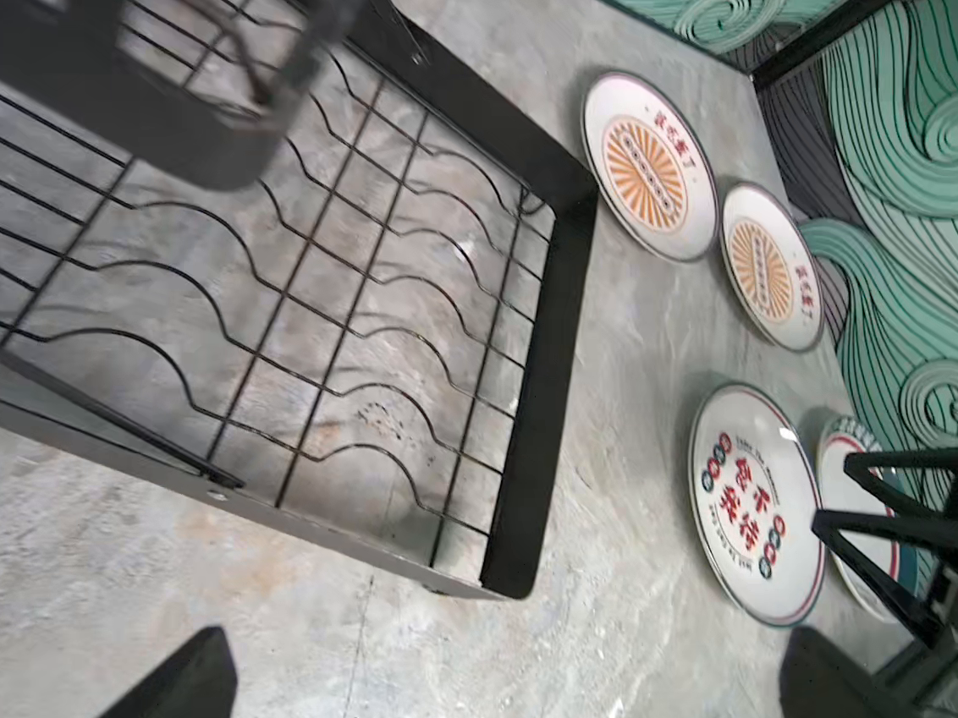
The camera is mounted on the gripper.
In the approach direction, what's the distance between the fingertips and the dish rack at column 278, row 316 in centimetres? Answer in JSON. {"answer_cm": 22.2}
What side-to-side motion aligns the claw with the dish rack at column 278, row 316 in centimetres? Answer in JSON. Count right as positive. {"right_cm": -12.2}
